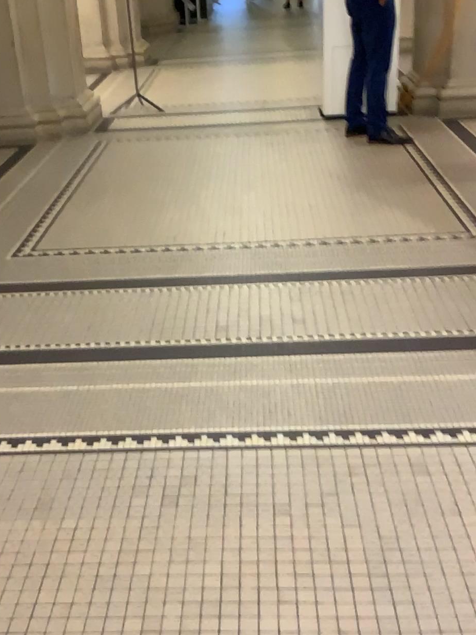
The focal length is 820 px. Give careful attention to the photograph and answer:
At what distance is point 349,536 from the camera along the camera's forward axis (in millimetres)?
2125

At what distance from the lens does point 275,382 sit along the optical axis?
2.81m

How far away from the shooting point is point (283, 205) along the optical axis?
14.6ft

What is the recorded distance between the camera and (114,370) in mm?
2934

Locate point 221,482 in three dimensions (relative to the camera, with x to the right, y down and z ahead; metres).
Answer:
(-0.05, 0.46, 2.33)

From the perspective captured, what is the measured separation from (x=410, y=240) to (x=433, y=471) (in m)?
1.80

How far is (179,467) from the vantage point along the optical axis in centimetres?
239

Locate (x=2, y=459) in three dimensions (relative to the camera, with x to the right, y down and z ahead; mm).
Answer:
(-710, 427, 2476)

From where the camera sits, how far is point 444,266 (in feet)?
11.9

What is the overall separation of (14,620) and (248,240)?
2433 millimetres

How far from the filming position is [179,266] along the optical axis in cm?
377

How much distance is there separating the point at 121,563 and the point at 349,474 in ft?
2.22

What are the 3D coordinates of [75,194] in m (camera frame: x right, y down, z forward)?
(-0.95, -0.73, 4.76)

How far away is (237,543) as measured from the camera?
2.12 meters

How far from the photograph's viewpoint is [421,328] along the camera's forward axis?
314 centimetres
